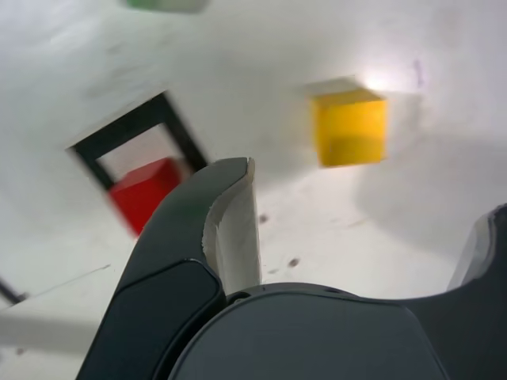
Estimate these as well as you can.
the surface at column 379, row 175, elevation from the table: 0.0 centimeters
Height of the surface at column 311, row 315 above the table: 18.6 centimeters
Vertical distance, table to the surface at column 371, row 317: 18.7 centimeters
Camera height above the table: 22.7 centimeters
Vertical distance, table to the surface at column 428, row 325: 18.8 centimeters
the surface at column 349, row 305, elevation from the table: 18.4 centimeters
